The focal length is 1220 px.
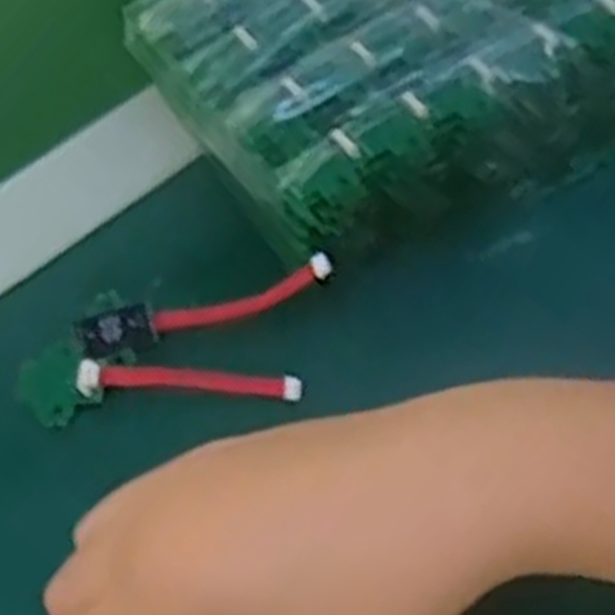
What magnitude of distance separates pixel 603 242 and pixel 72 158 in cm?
19.8

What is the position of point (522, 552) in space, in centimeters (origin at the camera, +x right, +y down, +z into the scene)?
(5.3, 6.1, 29.9)

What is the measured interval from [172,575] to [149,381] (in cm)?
11.7

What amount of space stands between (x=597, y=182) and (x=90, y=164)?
0.609 ft

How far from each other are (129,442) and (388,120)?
5.34 inches

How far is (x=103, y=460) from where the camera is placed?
15.51 inches

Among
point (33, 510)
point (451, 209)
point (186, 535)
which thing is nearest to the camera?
point (186, 535)

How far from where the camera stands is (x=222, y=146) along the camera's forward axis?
0.42 m

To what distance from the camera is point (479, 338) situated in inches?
17.00

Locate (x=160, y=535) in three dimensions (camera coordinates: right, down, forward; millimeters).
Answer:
(-37, 57, 306)

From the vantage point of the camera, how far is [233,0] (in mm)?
444

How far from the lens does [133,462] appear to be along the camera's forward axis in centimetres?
39.3

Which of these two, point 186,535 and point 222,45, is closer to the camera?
point 186,535

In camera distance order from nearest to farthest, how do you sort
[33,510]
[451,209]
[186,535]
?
[186,535] < [33,510] < [451,209]

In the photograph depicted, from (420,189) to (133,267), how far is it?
0.342 feet

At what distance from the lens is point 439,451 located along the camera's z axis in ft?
1.01

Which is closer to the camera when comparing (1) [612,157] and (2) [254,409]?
(2) [254,409]

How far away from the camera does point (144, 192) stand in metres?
0.45

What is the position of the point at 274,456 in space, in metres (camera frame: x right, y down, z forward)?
(-0.008, 0.038, 0.315)

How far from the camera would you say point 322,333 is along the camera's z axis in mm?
408

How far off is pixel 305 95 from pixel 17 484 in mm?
159

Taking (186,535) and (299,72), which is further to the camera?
(299,72)

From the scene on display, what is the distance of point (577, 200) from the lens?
446mm
